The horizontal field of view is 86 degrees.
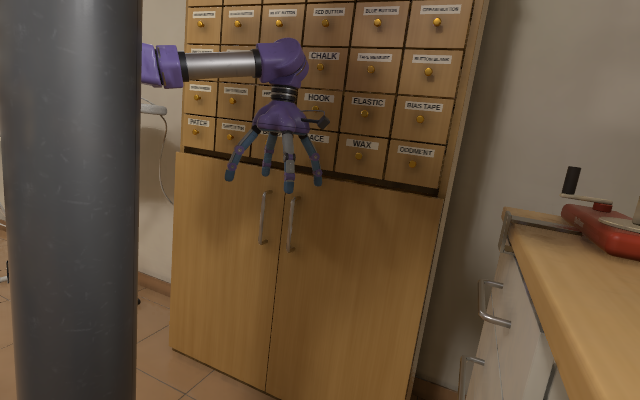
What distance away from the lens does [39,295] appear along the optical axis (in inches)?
16.65

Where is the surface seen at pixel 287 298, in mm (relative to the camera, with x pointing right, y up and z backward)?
(-96, -291, -1017)

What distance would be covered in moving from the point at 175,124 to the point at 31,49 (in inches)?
46.92

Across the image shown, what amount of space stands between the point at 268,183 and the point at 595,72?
2.997ft

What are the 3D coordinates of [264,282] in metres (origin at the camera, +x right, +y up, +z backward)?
(-0.168, -0.250, -1.044)

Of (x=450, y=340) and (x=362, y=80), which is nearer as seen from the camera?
(x=362, y=80)

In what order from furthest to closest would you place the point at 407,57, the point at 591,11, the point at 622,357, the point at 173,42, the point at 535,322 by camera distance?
the point at 173,42 → the point at 591,11 → the point at 407,57 → the point at 535,322 → the point at 622,357

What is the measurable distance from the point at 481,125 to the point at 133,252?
0.957 m

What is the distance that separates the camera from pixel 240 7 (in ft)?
3.156

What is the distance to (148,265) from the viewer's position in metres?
1.693

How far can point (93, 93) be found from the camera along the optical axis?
399 mm

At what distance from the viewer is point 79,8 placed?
37.4cm

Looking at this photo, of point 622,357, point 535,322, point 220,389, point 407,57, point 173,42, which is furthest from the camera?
point 173,42

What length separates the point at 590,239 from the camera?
0.458 metres

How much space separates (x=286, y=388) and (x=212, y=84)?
3.130 ft

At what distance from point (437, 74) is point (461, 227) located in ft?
1.665

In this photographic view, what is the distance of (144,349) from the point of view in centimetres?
127.1

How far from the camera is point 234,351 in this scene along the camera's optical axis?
113.1 centimetres

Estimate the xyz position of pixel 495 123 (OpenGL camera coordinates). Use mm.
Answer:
(510, 222, -1003)

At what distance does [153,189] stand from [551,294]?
1652mm

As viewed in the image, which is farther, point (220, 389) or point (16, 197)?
point (220, 389)

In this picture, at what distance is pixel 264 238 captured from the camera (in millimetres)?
1023

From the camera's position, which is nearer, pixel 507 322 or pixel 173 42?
pixel 507 322
